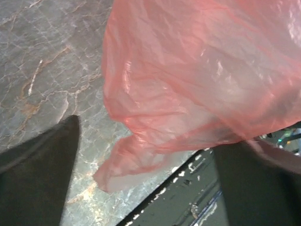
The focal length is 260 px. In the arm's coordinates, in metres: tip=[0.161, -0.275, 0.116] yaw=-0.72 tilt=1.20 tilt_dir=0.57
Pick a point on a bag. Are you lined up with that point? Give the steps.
Bag: at (223, 53)
Going straight down, the gripper lands at: (143, 121)
Gap right in the image ≈ -0.004 m
Gap up in the image ≈ 0.022 m
Image right, in the arm's axes = (cos(yaw), sin(yaw)) = (cos(-0.72), sin(-0.72)) = (0.752, -0.659)
Image up, in the arm's axes = (-sin(yaw), cos(yaw)) = (0.659, 0.752)
Move = gap right × image right + gap up × image up = -0.004 × (0.752, -0.659) + 0.022 × (0.659, 0.752) = (0.011, 0.019) m
Target = tip + move = (0.161, -0.275) + (0.011, 0.019) = (0.172, -0.256) m
Length of the move = √(0.011² + 0.019²) = 0.022 m
Lined up (within 0.02 m)? 0.022 ≥ 0.02, so no
